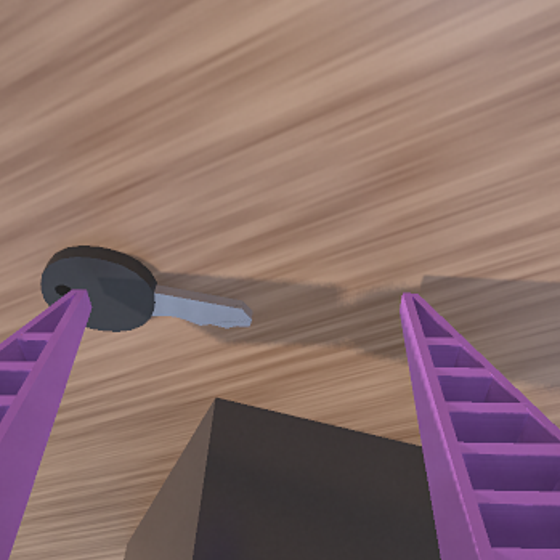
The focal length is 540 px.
[INFO] the bin at (x=286, y=544) range from camera (m): 0.143
[INFO] the surface at (x=493, y=284) range from camera (m): 0.120
[INFO] the surface at (x=451, y=273) range from camera (m): 0.118
[INFO] the key at (x=130, y=292) range from camera (m): 0.122
